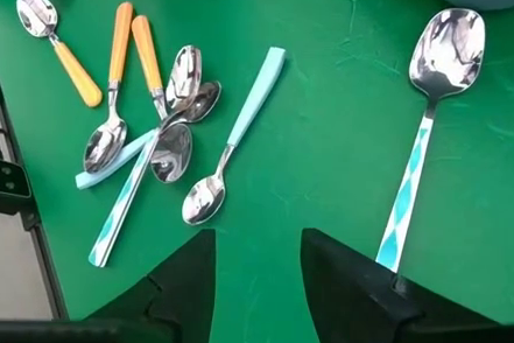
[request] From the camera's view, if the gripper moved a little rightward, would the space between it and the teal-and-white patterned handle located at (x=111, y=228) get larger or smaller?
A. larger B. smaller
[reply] A. larger
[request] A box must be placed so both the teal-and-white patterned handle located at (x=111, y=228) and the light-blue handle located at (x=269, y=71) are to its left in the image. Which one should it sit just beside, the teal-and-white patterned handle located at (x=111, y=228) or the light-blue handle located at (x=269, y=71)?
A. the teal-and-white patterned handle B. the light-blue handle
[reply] B. the light-blue handle
